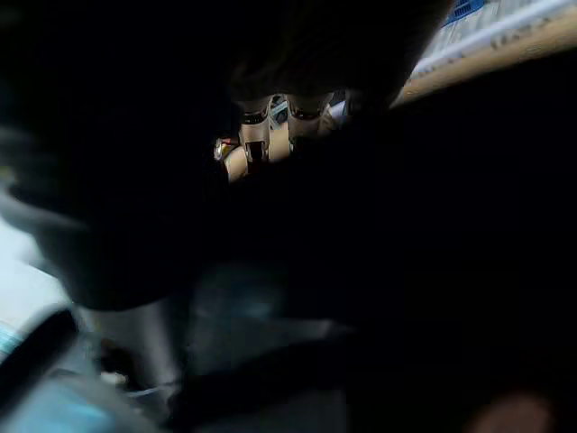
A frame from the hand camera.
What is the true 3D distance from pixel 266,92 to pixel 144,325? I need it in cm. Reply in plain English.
In the real scene, pixel 266,92 and pixel 144,325 are separated by 7.5 cm, point to point.
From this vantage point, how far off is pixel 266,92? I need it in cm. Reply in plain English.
From the lens, pixel 266,92 is about 6.1 cm away.
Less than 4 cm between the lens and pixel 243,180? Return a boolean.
False
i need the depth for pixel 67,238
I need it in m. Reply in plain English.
The depth of pixel 67,238 is 0.061 m.
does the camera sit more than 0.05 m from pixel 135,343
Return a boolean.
True
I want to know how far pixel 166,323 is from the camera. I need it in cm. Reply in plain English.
Seen from the camera, pixel 166,323 lies at a depth of 8.7 cm.
